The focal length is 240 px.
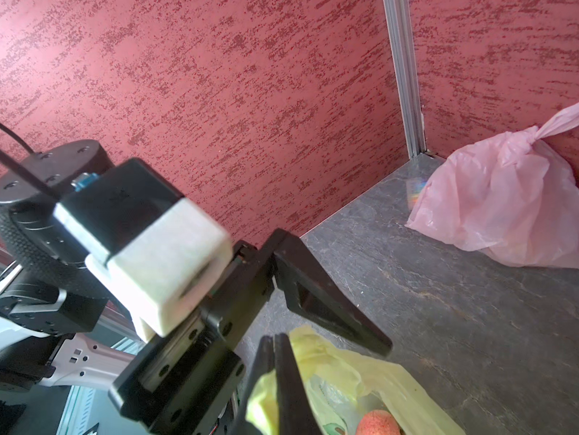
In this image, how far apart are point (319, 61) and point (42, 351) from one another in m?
0.686

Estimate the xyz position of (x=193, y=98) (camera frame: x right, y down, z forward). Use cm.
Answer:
(-20.3, -23.3, 49.1)

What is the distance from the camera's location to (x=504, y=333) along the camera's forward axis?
0.422 metres

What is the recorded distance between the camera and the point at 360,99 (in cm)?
63.4

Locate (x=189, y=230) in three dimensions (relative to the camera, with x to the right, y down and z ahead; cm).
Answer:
(-3.3, 0.4, 7.6)

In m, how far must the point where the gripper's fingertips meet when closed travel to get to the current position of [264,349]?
0.013

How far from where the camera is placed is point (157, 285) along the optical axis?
0.221ft

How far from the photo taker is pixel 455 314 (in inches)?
18.24

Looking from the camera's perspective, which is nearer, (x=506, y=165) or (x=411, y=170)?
(x=506, y=165)

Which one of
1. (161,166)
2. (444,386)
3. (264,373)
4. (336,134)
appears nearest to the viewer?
(264,373)

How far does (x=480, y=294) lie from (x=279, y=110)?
20.55 inches

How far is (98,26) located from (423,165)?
78.3 centimetres

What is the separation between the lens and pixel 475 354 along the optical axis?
0.420 m

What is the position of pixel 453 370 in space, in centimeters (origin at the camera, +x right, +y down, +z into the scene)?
(25.9, 22.6, 41.8)

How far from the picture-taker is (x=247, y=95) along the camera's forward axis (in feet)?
1.731

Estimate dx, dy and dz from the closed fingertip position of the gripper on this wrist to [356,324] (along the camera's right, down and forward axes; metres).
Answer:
(0.046, 0.008, 0.049)

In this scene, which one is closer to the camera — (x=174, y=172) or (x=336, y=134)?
(x=174, y=172)

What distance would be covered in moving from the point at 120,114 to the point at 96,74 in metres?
0.070

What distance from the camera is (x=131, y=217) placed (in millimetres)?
72

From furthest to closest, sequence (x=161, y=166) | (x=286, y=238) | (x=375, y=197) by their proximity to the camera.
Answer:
(x=375, y=197)
(x=161, y=166)
(x=286, y=238)

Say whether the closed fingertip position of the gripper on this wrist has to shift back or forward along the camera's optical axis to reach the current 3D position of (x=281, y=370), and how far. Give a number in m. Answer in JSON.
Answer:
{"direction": "back", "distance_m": 0.020}

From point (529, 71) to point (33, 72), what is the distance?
0.826 m

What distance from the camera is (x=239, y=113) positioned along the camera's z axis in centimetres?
54.0

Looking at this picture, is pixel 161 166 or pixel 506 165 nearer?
pixel 506 165

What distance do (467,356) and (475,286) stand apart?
11.8 cm

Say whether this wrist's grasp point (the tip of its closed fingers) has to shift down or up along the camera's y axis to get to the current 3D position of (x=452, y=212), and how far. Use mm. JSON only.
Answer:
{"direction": "up", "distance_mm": 58}

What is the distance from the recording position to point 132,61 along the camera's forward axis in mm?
423
